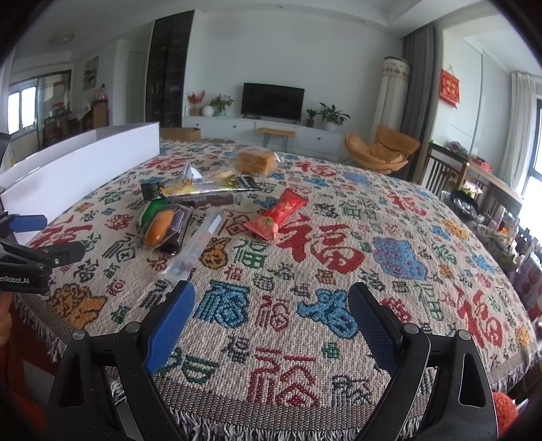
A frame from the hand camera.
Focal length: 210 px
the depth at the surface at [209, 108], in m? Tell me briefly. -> Maybe 2.742 metres.
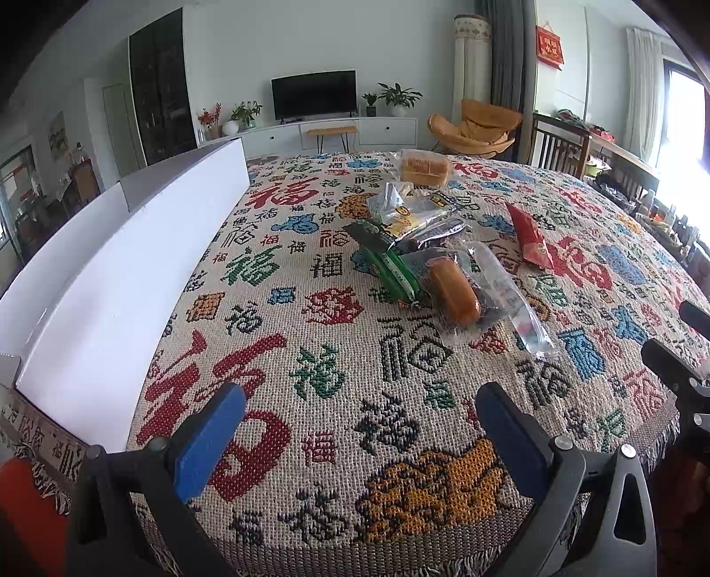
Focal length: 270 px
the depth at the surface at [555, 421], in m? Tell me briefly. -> Maybe 0.131 metres.
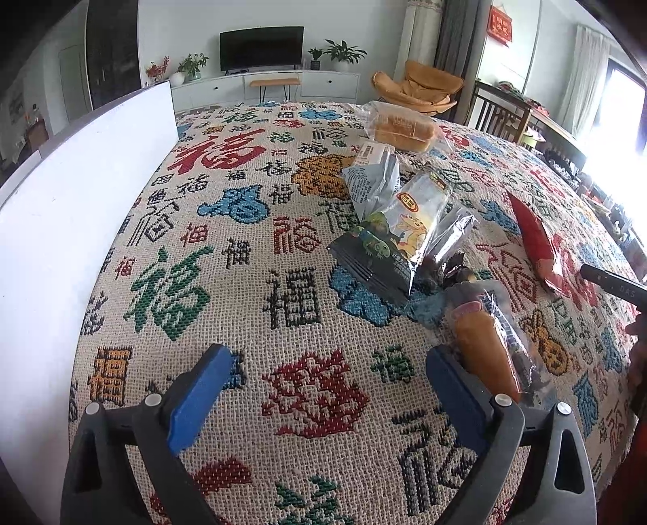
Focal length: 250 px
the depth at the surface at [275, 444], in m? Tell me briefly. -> Maybe 0.089 metres.
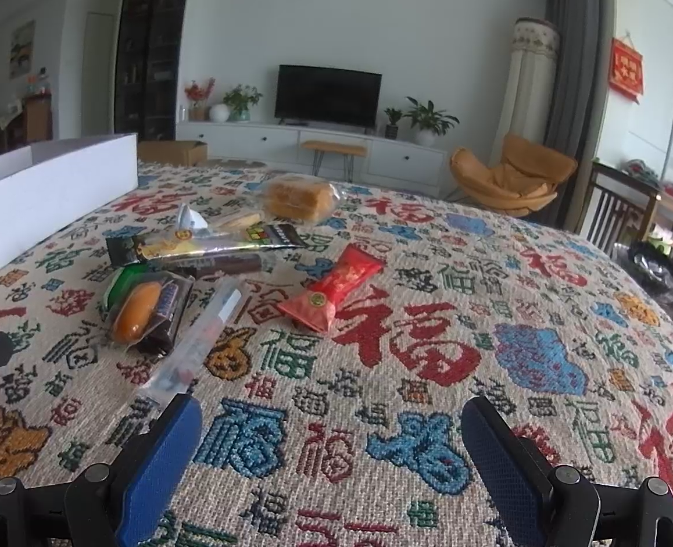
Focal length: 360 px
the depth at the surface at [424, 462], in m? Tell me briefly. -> Maybe 0.176 metres.
